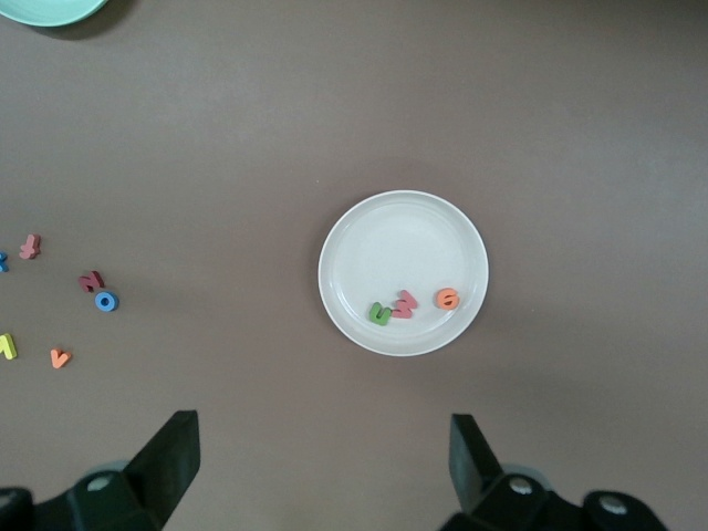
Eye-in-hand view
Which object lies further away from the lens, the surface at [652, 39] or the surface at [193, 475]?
surface at [652, 39]
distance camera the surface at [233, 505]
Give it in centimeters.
59.4
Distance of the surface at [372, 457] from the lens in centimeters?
57.2
